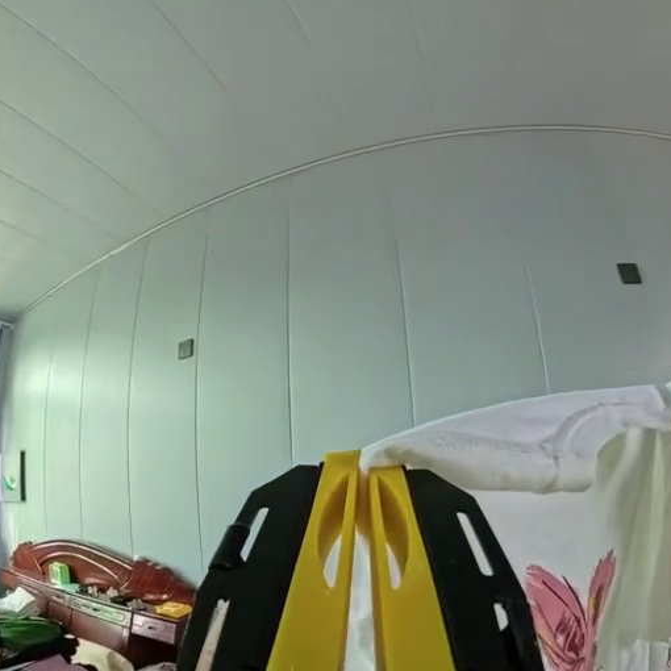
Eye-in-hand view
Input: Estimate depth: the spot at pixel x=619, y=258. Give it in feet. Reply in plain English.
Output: The camera is 5.7 feet from the spot at pixel x=619, y=258.
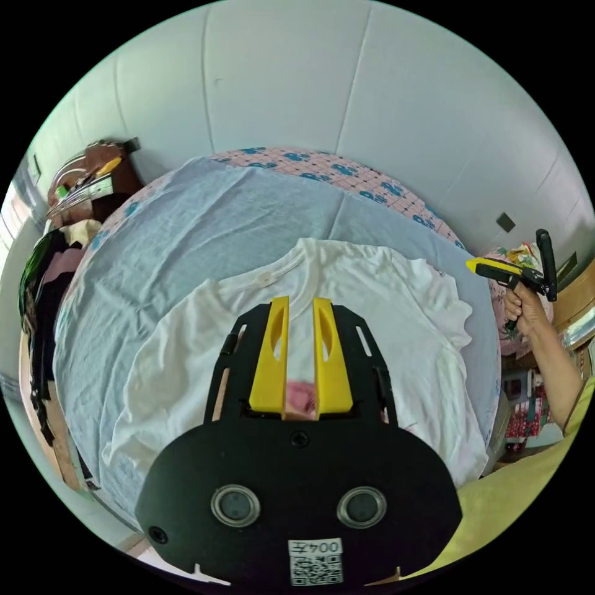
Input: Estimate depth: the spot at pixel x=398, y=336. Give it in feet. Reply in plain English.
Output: The camera is 1.2 feet from the spot at pixel x=398, y=336.
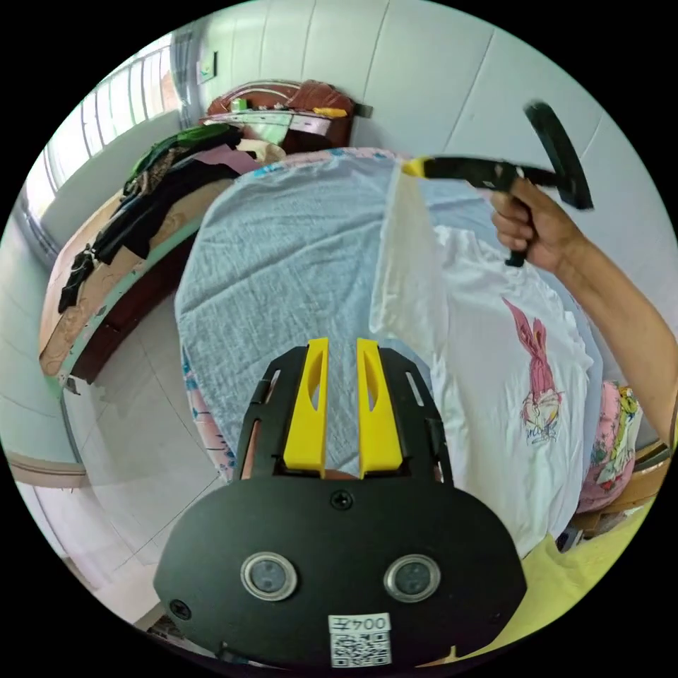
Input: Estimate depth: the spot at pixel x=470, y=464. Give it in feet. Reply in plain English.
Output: The camera is 0.8 feet from the spot at pixel x=470, y=464.
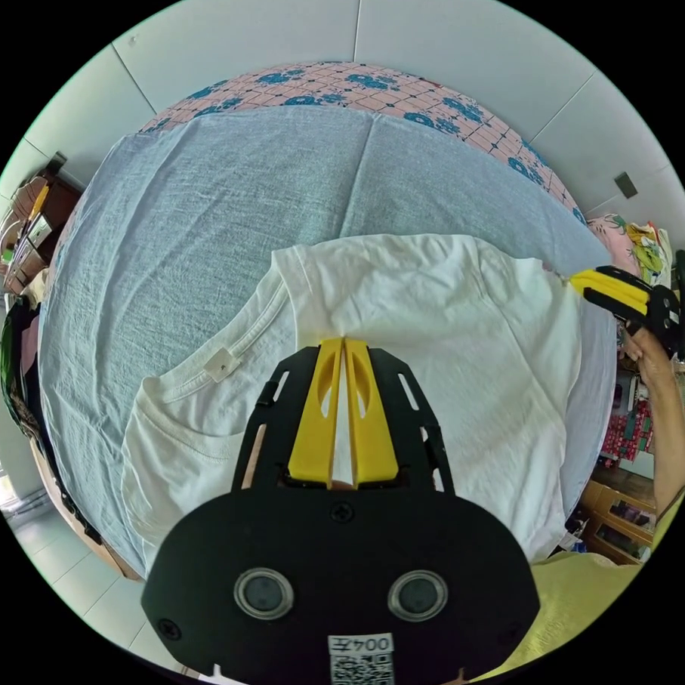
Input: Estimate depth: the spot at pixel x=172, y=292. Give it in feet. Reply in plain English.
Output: The camera is 0.7 feet from the spot at pixel x=172, y=292.
